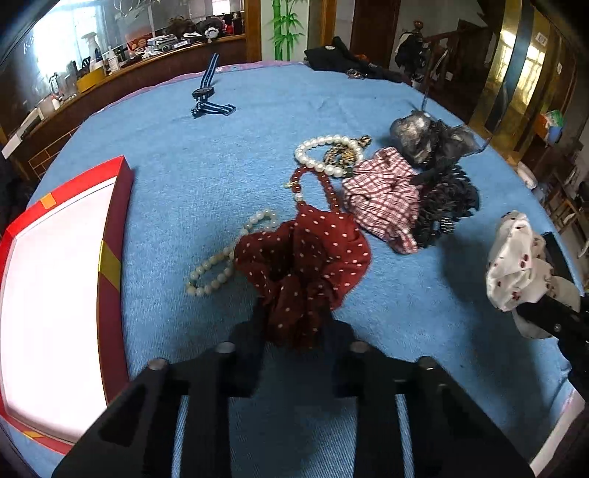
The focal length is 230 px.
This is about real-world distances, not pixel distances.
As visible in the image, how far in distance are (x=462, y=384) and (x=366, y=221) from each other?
5.50 inches

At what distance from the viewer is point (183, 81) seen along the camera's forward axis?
393 mm

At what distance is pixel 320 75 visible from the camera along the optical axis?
15.79 inches

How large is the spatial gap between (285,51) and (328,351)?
993 millimetres

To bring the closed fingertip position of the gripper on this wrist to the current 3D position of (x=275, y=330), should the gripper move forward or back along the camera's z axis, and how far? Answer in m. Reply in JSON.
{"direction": "back", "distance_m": 0.031}

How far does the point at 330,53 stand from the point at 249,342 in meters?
0.62

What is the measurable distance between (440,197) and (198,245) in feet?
0.56

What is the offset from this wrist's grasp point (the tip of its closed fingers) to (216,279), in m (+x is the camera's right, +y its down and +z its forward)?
(-0.049, -0.013, 0.009)

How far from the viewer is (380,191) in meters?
0.15

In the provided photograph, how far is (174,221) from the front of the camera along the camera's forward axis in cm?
16.7

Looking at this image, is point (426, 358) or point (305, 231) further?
point (305, 231)

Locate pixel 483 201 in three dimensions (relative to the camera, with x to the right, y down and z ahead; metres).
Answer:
(0.229, -0.054, 0.196)

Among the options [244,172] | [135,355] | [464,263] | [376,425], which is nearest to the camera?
[376,425]

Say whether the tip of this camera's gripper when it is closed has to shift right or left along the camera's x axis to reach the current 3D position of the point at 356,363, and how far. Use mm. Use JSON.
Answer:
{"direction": "right", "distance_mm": 23}

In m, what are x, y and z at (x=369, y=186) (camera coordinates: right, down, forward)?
(0.056, -0.043, 0.154)

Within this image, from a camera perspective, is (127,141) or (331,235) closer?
(331,235)

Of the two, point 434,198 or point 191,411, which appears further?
point 434,198

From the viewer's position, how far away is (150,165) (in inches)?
8.28

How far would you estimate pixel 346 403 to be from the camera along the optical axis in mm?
102

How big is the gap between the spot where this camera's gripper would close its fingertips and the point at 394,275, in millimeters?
74

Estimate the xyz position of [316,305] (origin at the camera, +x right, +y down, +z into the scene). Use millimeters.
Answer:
(12, 29, 109)

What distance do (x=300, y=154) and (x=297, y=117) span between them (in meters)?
0.10

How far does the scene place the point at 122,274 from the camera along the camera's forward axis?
0.14 metres

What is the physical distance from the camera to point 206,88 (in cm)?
32.4

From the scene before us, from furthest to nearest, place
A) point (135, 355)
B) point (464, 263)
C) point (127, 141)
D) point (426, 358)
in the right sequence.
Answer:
point (127, 141) → point (464, 263) → point (135, 355) → point (426, 358)

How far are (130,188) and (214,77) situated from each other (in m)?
0.40

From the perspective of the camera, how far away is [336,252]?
12.7cm
